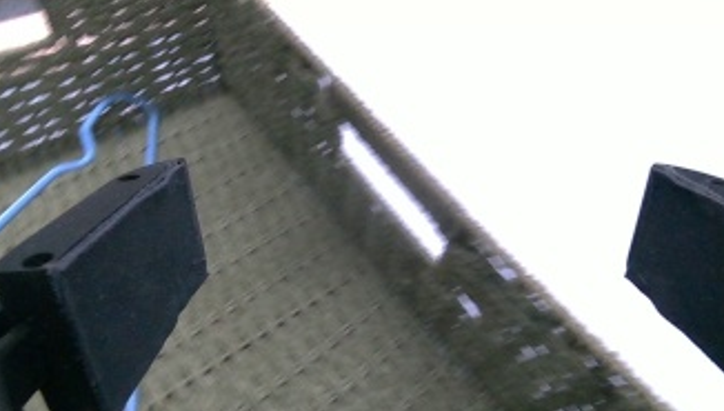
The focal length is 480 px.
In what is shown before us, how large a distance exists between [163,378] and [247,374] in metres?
0.042

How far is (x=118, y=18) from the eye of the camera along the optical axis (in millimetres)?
292

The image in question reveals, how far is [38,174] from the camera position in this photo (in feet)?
1.004

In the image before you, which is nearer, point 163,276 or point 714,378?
point 163,276

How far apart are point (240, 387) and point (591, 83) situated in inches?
15.06

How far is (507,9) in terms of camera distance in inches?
18.83

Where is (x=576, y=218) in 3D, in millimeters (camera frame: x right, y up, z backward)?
(153, -10, -335)

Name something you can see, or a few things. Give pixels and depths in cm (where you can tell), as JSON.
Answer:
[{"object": "white tabletop", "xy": [585, 105], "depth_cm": 40.8}, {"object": "basket", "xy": [285, 385], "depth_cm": 24.8}, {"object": "blue wire hanger", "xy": [43, 187]}]

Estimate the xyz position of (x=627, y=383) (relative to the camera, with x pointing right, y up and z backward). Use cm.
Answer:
(8.6, -5.7, -14.8)

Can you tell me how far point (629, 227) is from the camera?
335 millimetres

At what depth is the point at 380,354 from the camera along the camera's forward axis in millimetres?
263

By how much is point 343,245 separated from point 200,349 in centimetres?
10.1

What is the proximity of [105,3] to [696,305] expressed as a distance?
1.033ft

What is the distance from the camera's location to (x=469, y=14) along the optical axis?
0.466 m

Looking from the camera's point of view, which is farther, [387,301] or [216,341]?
[387,301]

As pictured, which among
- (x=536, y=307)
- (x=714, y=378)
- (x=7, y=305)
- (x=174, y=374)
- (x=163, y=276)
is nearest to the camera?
(x=7, y=305)

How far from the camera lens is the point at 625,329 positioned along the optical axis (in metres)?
0.287

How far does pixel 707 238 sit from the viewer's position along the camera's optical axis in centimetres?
7.4
